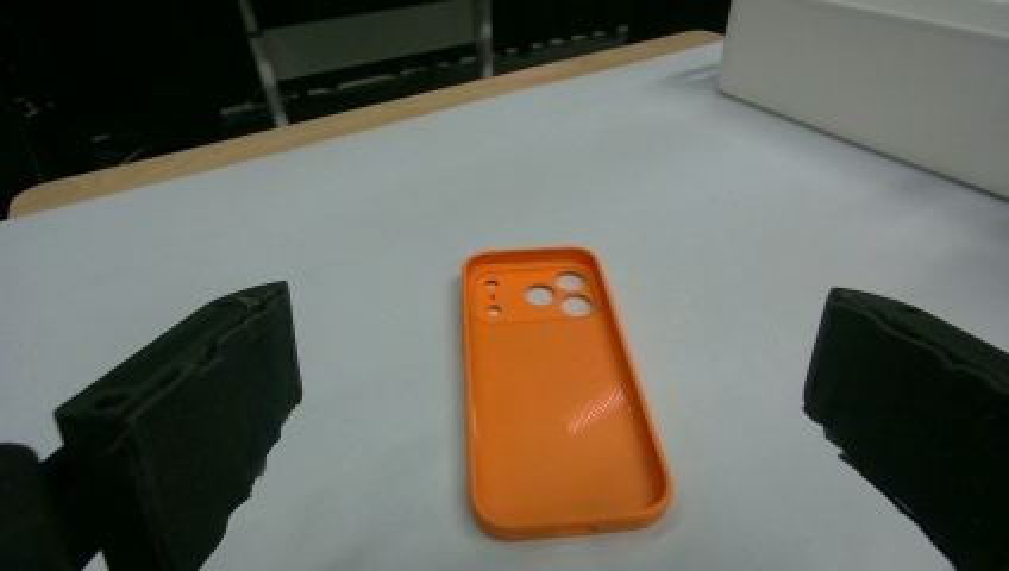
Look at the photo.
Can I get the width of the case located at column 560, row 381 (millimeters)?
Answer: Around 77 mm
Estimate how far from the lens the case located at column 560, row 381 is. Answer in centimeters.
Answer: Around 23.7 cm
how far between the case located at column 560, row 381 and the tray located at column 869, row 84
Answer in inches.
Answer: Around 13.6 in
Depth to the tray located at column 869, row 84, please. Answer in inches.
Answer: Around 15.1 in
